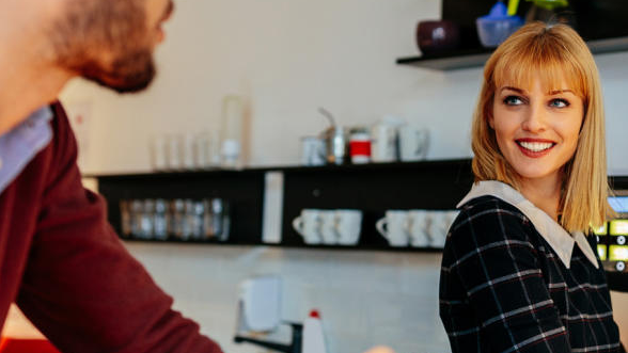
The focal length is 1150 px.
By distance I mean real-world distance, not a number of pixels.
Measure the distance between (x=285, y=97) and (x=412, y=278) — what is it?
95cm

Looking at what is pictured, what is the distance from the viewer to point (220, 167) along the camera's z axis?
439cm

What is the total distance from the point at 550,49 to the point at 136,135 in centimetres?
344

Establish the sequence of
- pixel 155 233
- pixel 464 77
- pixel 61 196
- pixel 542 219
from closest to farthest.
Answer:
pixel 61 196 → pixel 542 219 → pixel 464 77 → pixel 155 233

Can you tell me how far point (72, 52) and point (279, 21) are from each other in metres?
3.50

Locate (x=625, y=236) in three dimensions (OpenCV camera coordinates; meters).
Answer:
(0.68, 0.13, 2.48)

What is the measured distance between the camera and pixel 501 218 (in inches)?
67.9

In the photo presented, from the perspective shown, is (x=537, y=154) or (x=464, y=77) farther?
(x=464, y=77)

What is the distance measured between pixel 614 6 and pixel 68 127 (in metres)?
2.21

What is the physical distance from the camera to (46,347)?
4767 millimetres

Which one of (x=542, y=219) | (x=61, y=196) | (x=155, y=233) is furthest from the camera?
(x=155, y=233)

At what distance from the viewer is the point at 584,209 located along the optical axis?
1.91m

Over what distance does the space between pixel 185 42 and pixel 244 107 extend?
55 centimetres

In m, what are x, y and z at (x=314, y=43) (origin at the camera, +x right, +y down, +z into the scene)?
(0.00, -0.48, 4.17)

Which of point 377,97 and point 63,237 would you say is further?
point 377,97

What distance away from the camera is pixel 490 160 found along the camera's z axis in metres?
1.94

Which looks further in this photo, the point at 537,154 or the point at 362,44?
the point at 362,44

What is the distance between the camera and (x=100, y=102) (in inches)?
213

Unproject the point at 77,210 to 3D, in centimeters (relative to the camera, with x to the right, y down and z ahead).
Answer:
(-23, 3, 115)

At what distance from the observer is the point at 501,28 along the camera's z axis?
3.14m

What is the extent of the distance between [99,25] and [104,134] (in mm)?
4543

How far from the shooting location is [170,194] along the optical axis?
4.81 meters

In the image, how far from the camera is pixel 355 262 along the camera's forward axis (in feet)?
13.0
